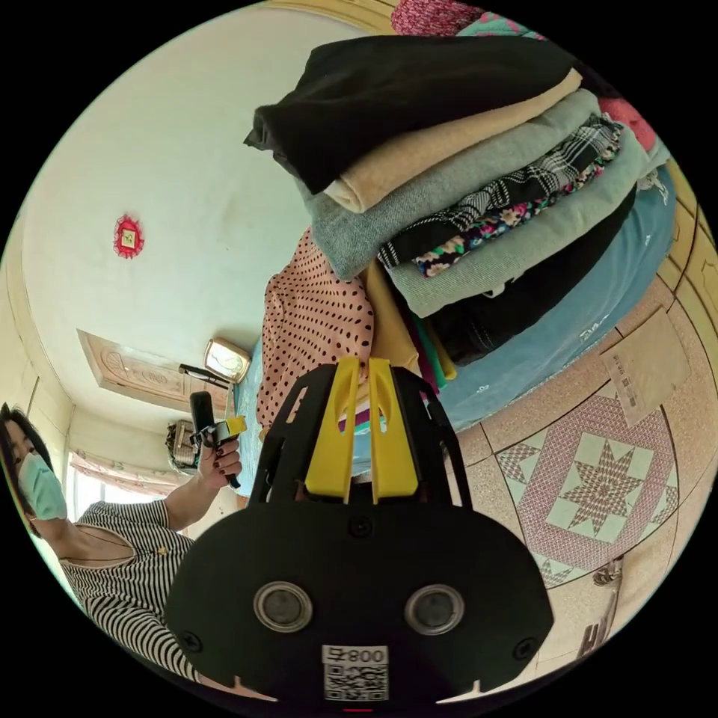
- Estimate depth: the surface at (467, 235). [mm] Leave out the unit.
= 111
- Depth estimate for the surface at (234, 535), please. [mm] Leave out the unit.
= 38
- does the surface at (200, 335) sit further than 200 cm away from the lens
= No.
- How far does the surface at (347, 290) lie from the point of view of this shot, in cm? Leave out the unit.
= 25.4
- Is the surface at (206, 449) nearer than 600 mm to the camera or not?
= Yes.
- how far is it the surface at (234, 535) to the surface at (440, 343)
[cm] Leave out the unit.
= 25.5
